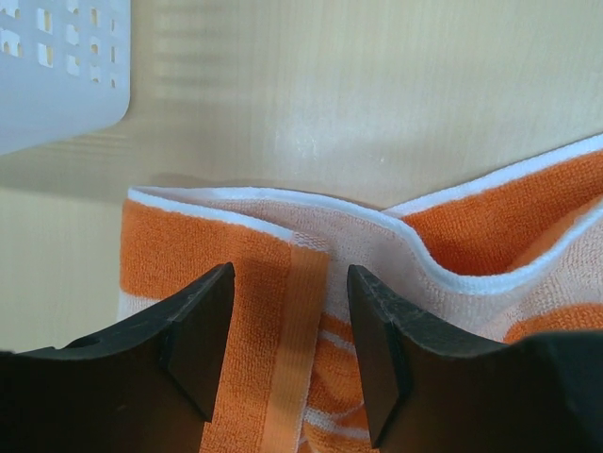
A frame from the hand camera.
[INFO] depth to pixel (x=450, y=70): 144 millimeters.
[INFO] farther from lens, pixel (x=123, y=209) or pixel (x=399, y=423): Pixel (x=123, y=209).
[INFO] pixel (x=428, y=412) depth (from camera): 61 millimeters.
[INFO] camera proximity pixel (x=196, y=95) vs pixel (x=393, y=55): Pixel (x=393, y=55).
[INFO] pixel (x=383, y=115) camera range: 154 millimeters.
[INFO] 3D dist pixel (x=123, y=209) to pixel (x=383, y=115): 132 millimeters.
